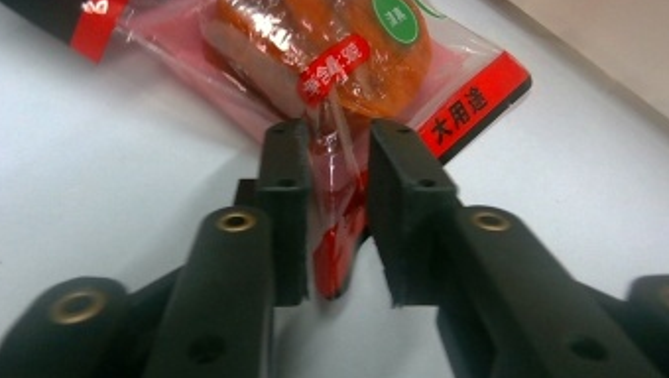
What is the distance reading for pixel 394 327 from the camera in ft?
0.332

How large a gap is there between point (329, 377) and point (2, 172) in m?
0.088

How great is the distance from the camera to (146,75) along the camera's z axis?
11.4cm

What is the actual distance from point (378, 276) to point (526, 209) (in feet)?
0.175

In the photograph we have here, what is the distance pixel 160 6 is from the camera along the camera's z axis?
0.094 meters

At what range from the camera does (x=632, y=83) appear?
146 mm

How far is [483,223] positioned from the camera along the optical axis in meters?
0.072

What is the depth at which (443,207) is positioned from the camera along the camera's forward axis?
7.6 cm

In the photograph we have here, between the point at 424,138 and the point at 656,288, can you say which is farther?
the point at 424,138

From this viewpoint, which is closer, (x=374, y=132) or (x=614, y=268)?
(x=374, y=132)

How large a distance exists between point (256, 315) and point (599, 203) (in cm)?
12.1

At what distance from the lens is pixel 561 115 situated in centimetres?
14.7

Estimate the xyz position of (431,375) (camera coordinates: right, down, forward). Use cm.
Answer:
(2.2, 4.2, 9.8)

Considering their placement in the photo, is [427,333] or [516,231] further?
[427,333]

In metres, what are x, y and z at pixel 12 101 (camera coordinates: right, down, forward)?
(-0.081, -0.022, 0.102)

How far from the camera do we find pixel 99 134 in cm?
10.3

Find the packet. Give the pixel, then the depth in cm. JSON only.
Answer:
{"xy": [325, 38], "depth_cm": 9.7}

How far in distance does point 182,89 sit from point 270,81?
34 mm
